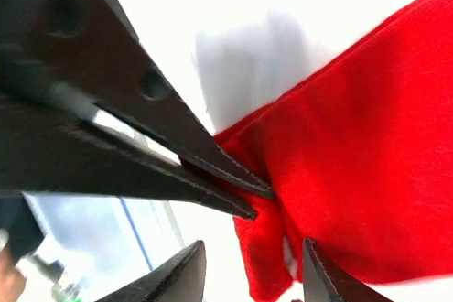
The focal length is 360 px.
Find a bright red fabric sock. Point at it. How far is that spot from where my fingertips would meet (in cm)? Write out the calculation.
Where the fingertips would meet: pixel (252, 249), depth ≈ 14.9 cm
Bright red fabric sock: pixel (405, 159), depth ≈ 11.3 cm
Ahead = object depth - fingertip depth = 11.3 - 14.9 = -3.6 cm
Right of the fingertips ≈ 4.9 cm
Down from the fingertips ≈ -3.2 cm
Straight-line distance = √(ahead² + right² + down²) = √((-3.6)² + 4.9² + (-3.2)²) = 6.9 cm
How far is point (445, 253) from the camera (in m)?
0.116
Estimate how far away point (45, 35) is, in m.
0.065
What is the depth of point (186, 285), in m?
0.114
